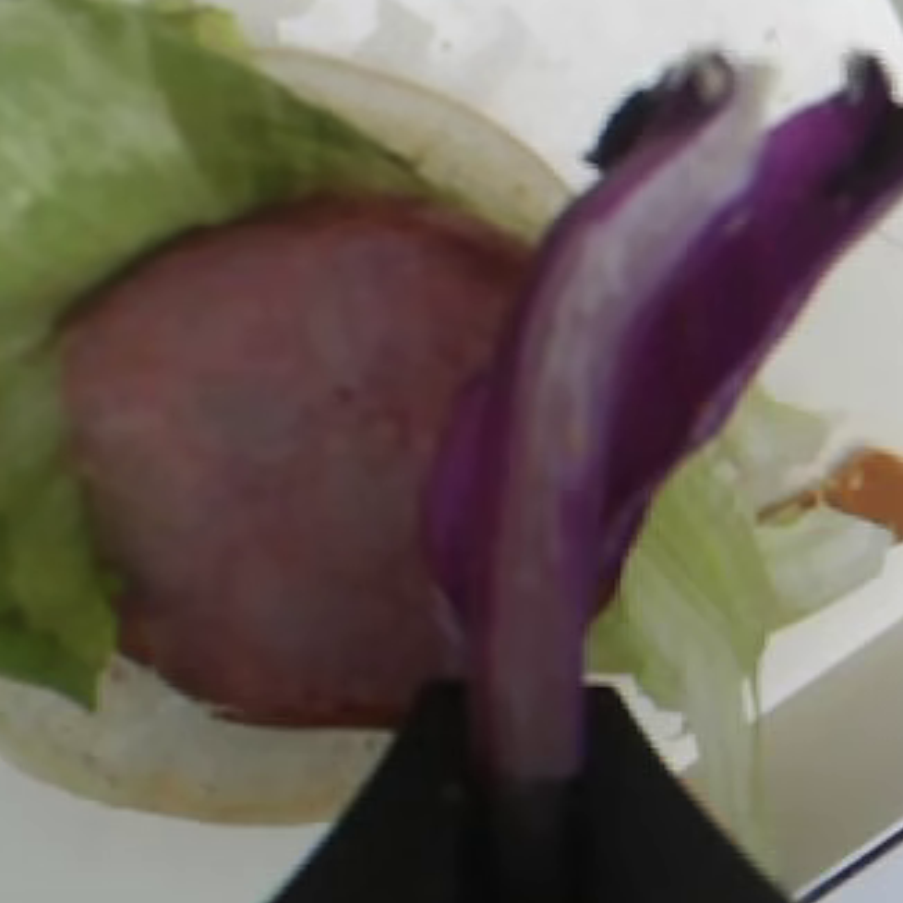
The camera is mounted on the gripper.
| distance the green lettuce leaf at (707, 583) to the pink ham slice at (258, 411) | 0.054 meters |
